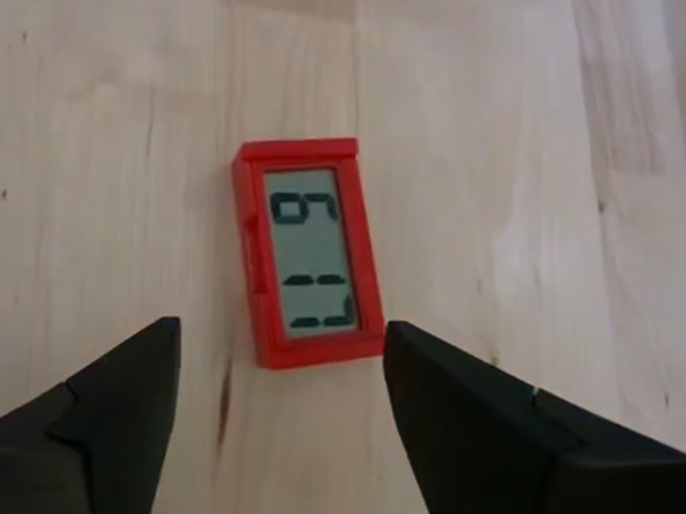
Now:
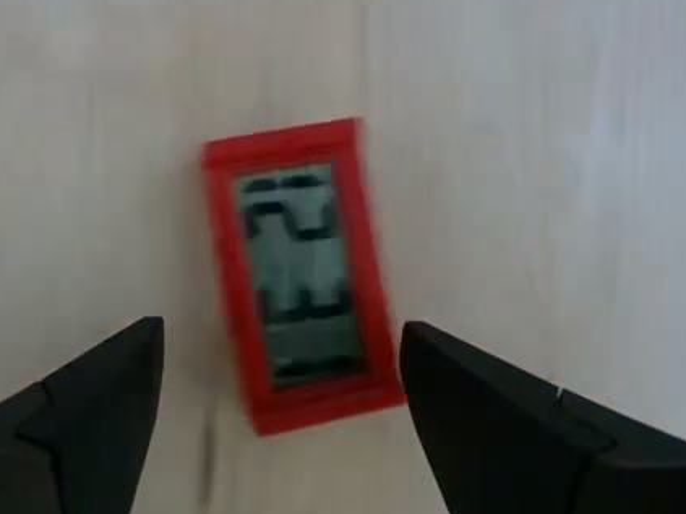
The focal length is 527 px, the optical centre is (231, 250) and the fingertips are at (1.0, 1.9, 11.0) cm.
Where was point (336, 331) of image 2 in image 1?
[335, 295]
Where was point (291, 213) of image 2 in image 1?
[305, 203]
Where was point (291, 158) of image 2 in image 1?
[307, 161]
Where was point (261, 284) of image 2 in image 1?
[280, 255]
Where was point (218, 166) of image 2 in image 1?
[252, 161]
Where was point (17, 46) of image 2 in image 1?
[100, 65]
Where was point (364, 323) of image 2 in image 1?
[356, 291]
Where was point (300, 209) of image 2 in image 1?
[312, 202]
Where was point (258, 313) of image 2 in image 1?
[277, 275]
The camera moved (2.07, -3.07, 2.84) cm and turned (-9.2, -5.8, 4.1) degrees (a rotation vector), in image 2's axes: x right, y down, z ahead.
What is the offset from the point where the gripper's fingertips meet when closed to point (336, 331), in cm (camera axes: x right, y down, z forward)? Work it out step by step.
Match in image 1: (335, 295)
Lens distortion: small
Without the rotation = (335, 295) rotated by (9.2, 5.8, -4.1) degrees = (392, 201)
Disparity in y = 201 − 331 = -130 px
Pixels from centre = 201 − 250 = -49 px
Depth = (focal length × move down − pixels from centre × move ahead) ÷ disparity = (527 × (-3.07) − (-49) × 2.84) ÷ (-130) = (-1617.89 − (-139.16)) ÷ (-130) = -1478.73 ÷ (-130) = 11.4 cm
Right of the camera = (x − centre x) × depth ÷ focal length = (336 − 231) × 11.4 ÷ 527 = 2.3 cm
Down from the camera = (y − centre y) × depth ÷ focal length = (331 − 250) × 11.4 ÷ 527 = 1.8 cm
From the fingertips = (right, down, depth) − fingertips = (2.3, 1.8, 11.4) − (1.0, 1.9, 11.0) = (1.3, -0.1, 0.4) cm
Between the fingers? yes
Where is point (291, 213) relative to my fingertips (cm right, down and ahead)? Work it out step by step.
Match in image 1: (305, 203)
Lens distortion: small
Without the rotation = (305, 203) rotated by (9.2, 5.8, -4.1) degrees = (357, 106)
Disparity in y = 106 − 213 = -107 px
Pixels from centre = 106 − 250 = -144 px
Depth = (focal length × move down − pixels from centre × move ahead) ÷ disparity = (527 × (-3.07) − (-144) × 2.84) ÷ (-107) = (-1617.89 − (-408.96)) ÷ (-107) = -1208.93 ÷ (-107) = 11.3 cm
Right of the camera = (x − centre x) × depth ÷ focal length = (291 − 231) × 11.3 ÷ 527 = 1.3 cm
Down from the camera = (y − centre y) × depth ÷ focal length = (213 − 250) × 11.3 ÷ 527 = -0.8 cm
From the fingertips = (right, down, depth) − fingertips = (1.3, -0.8, 11.3) − (1.0, 1.9, 11.0) = (0.3, -2.7, 0.3) cm
Between the fingers? no
